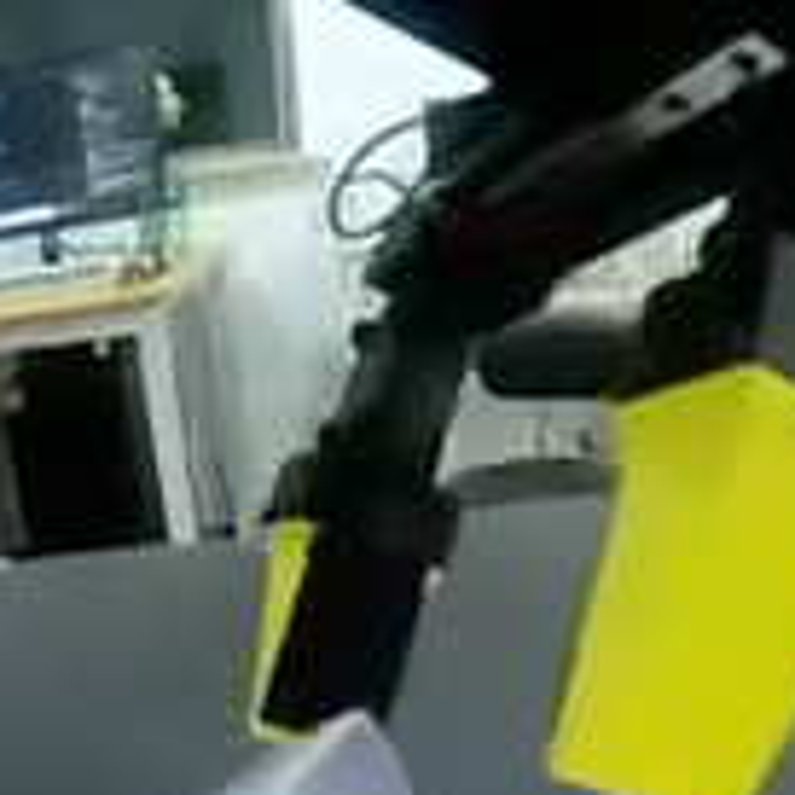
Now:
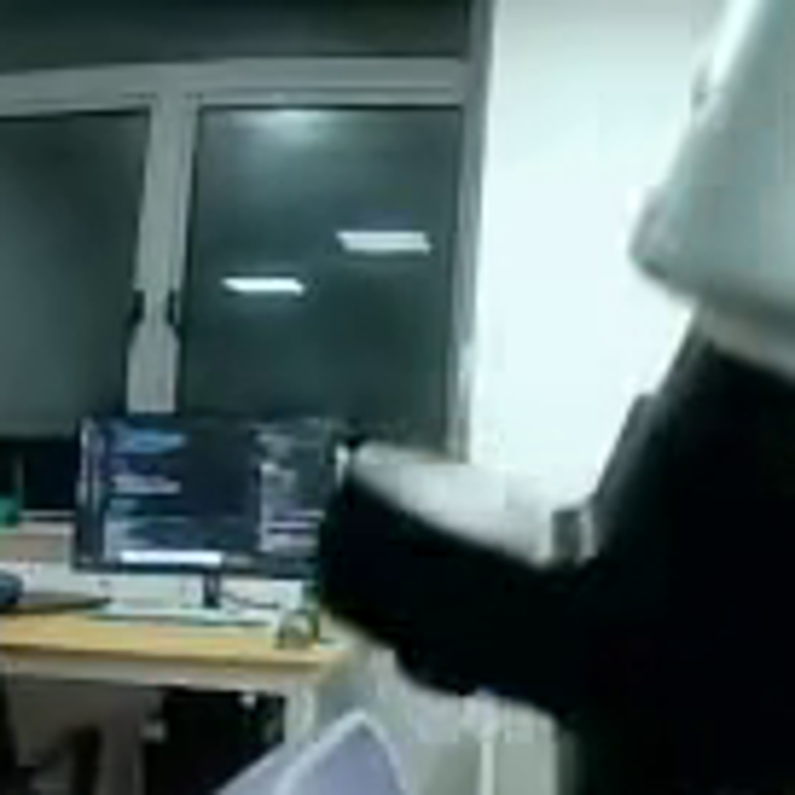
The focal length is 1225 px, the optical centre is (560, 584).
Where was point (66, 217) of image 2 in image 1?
out of view
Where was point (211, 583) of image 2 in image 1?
[47, 238]
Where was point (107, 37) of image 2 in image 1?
out of view
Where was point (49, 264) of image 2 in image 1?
out of view
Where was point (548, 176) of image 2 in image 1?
out of view
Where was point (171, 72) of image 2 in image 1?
out of view
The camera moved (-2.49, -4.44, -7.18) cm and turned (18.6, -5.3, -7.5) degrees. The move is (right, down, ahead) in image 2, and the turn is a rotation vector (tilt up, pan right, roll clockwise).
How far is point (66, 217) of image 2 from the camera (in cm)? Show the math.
Match in image 1: out of view, so can't triangulate
Depth ~ 300.6 cm
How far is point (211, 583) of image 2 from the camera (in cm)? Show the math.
Match in image 1: (47, 238)
Lens distortion: too large to triangulate
Depth ~ 253.0 cm
